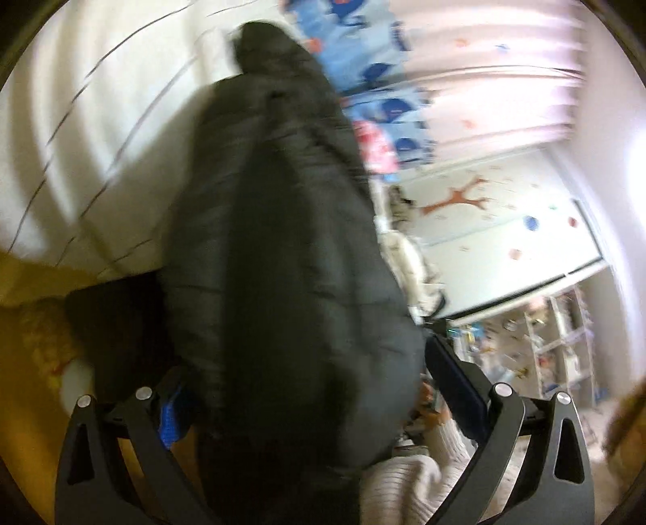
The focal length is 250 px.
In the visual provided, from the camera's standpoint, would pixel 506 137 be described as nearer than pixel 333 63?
No

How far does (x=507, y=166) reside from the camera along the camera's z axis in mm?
1658

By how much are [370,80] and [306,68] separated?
1.23m

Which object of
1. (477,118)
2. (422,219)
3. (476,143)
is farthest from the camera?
(422,219)

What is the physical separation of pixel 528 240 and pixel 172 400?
2195 mm

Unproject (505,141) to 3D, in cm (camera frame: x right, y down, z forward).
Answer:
(147.4, -105.3, 141.0)

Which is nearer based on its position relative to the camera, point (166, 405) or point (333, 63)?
point (166, 405)

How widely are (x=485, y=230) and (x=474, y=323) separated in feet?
2.41

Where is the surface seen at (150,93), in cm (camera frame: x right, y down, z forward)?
(-11.1, -11.3, 9.8)

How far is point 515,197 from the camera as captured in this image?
157.5cm

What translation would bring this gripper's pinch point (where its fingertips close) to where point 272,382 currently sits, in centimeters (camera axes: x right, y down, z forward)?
(-2.1, 1.0, -3.9)

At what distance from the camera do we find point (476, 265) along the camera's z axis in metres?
1.65

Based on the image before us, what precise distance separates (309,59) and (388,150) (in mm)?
1243

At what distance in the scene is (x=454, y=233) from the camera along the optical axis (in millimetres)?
1786

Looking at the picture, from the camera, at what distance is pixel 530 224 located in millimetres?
1473

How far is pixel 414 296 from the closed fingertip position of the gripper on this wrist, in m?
0.89

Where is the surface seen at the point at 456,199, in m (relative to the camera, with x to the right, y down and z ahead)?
(1.124, -0.605, 1.837)

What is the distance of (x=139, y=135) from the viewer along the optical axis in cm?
10.5

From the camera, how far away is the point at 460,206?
1.81 m

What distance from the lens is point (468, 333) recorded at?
1.64 m

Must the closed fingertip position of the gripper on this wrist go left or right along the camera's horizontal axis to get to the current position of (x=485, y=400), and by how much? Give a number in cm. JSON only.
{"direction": "right", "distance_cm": 5.4}

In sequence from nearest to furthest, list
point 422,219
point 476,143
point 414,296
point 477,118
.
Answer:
point 414,296 < point 477,118 < point 476,143 < point 422,219

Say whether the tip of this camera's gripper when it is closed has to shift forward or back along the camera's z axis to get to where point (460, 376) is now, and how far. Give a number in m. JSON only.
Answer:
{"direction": "back", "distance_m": 0.052}

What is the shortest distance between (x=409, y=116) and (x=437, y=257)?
1080mm

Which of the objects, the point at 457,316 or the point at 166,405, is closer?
the point at 166,405

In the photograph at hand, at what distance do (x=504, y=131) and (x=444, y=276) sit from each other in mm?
1296

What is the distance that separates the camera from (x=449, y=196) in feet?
6.14
